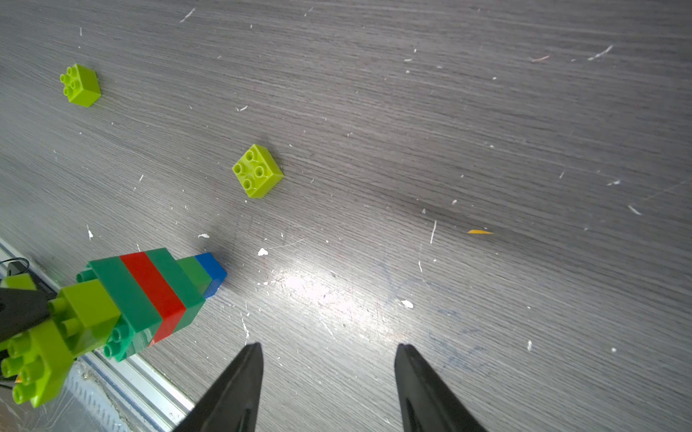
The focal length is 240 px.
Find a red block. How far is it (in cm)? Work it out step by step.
Pixel: (162, 296)
Opposite edges: (141, 252), (170, 334)
Apparent size = sqrt((170 - 141)**2 + (334 - 252)**2) = 87 px
Actual size ~ 6.8 cm
Distance from the camera = focal length * actual size / apparent size = 240 * 6.8 / 87 = 18.8 cm
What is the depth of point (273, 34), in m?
0.22
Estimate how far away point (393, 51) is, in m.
0.19
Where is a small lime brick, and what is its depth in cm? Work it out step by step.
Pixel: (258, 173)
Opposite edges: (240, 182), (274, 160)
Apparent size = sqrt((274 - 240)**2 + (182 - 160)**2) = 40 px
Actual size ~ 3.5 cm
Distance from the camera = focal length * actual size / apparent size = 240 * 3.5 / 40 = 21.0 cm
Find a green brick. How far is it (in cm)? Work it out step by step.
Pixel: (162, 258)
Opposite edges: (164, 248), (191, 321)
Apparent size = sqrt((191 - 164)**2 + (321 - 248)**2) = 78 px
Actual size ~ 6.6 cm
Distance from the camera = focal length * actual size / apparent size = 240 * 6.6 / 78 = 20.3 cm
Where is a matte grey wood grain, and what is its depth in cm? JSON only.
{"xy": [488, 138], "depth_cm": 16.7}
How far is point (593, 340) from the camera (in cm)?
15.2
